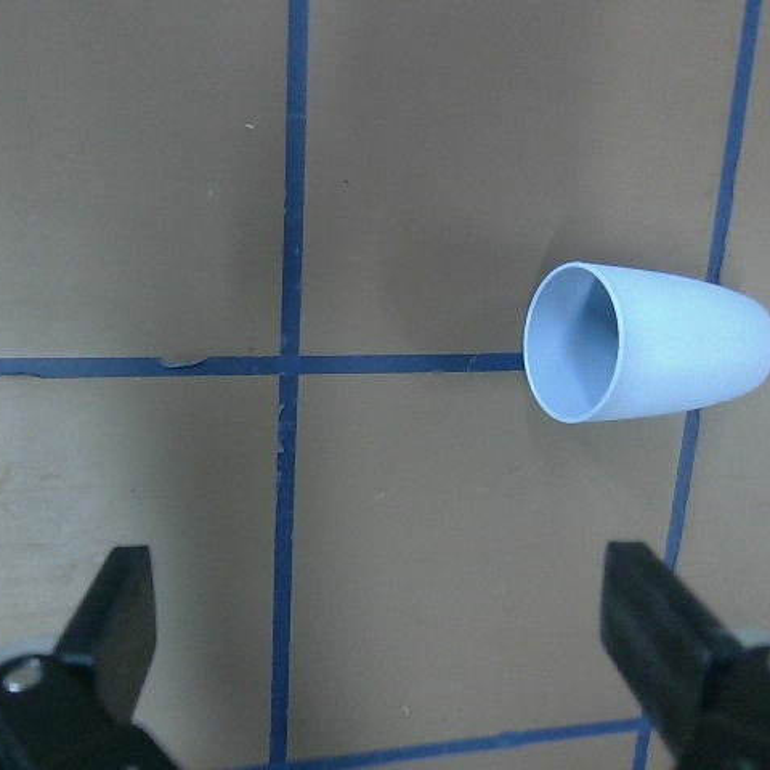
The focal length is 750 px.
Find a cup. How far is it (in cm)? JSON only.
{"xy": [624, 344], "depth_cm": 33.4}
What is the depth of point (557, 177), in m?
0.393
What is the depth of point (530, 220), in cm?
39.6
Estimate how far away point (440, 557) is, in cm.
42.9
